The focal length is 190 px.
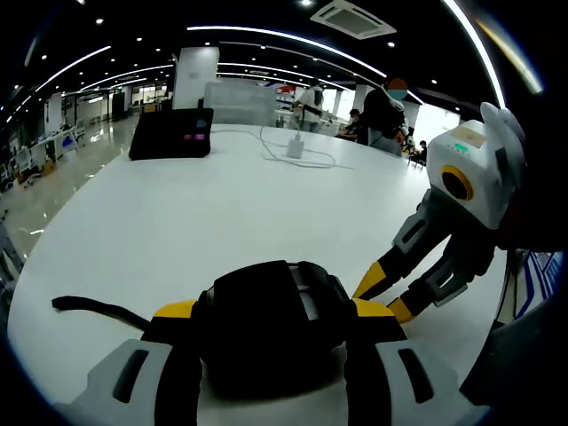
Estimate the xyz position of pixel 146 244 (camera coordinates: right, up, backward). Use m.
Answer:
(-0.161, -0.034, -0.186)

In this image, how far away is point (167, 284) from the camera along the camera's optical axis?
0.154 metres

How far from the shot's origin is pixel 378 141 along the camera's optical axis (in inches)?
49.26

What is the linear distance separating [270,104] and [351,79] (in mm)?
6036

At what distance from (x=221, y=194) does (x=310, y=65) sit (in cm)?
662.2

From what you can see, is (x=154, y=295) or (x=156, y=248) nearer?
(x=154, y=295)

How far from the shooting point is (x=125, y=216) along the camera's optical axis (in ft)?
0.706

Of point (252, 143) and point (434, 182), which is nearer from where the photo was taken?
point (434, 182)

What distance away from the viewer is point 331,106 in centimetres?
550.4

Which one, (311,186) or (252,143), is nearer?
(311,186)

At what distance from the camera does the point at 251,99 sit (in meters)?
1.006

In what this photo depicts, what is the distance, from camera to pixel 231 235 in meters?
0.231

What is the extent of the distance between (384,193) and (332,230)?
288 millimetres

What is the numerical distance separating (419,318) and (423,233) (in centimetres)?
12.0

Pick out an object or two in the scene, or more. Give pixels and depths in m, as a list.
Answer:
- case (271,324): 0.069 m

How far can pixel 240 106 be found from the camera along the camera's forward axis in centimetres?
100.1

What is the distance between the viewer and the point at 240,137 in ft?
2.294

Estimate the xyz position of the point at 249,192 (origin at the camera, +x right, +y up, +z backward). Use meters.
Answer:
(-0.053, 0.043, -0.329)
